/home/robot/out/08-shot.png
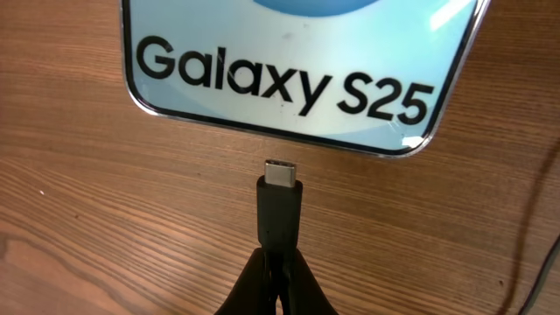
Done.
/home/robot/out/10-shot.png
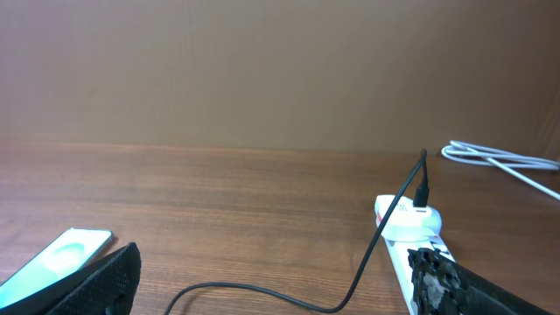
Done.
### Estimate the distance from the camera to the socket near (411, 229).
32.8cm

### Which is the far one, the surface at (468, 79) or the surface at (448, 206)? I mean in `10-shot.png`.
the surface at (468, 79)

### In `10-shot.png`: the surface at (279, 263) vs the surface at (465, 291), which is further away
the surface at (279, 263)

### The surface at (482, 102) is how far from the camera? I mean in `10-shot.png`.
57.8cm

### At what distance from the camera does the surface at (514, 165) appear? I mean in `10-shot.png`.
56.4cm

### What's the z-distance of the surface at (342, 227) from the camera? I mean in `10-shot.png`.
39.7cm

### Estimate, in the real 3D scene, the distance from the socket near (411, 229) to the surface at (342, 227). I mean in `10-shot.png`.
9.6cm

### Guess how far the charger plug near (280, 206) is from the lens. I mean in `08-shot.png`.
8.1cm

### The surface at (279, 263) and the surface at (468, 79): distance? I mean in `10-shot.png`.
52.2cm

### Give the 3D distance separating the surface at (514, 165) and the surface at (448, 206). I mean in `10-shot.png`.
24.0cm

